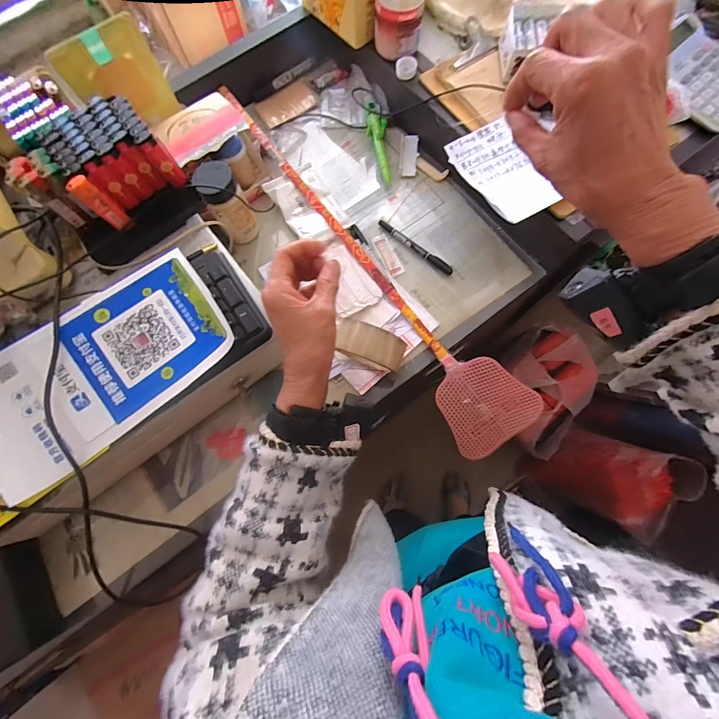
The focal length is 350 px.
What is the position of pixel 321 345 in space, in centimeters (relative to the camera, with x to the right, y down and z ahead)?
(-3.2, -1.2, 29.5)

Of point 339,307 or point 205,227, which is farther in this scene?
point 339,307

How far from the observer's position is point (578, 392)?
1002mm

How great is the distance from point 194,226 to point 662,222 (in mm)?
457

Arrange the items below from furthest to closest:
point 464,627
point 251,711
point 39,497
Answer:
point 39,497 → point 464,627 → point 251,711

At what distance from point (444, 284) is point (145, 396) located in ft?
1.37

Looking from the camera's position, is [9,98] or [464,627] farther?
[9,98]

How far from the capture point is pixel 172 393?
367 mm

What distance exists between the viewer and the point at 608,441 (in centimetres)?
93.3

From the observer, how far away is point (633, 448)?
0.87 metres

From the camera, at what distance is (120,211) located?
15.63 inches

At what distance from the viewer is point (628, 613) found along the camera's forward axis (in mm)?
183

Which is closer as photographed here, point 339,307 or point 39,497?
point 39,497

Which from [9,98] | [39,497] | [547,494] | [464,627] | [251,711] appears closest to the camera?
[251,711]

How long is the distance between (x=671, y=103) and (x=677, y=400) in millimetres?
426

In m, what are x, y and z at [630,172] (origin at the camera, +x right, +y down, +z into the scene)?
(0.158, -0.109, 0.204)

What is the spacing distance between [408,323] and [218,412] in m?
0.30

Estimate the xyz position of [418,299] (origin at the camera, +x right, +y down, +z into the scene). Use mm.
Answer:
(87, -90, 521)

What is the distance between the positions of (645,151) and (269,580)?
1.255ft

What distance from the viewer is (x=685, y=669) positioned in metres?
0.15

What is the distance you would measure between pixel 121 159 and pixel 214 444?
0.35 m

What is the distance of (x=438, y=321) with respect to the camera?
1.681 feet

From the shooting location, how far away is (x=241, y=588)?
10.59 inches
